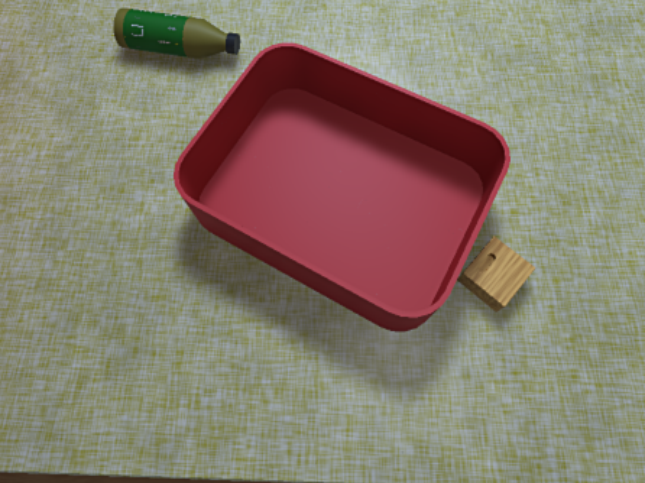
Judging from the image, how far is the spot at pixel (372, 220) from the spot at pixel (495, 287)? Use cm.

16.7 cm

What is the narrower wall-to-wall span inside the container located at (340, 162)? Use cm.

24.4 cm

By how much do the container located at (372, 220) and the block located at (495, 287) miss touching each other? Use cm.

0.9 cm

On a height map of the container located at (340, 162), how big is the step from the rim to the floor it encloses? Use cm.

9.0 cm

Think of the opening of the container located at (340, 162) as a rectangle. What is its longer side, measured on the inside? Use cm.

33.0 cm

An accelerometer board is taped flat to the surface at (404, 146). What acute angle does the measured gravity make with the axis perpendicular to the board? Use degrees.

0 degrees

